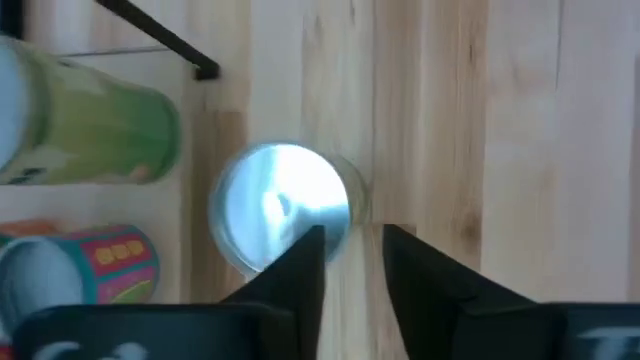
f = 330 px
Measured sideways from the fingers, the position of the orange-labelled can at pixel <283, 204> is three centimetres left.
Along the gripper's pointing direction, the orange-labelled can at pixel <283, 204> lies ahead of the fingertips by four centimetres.
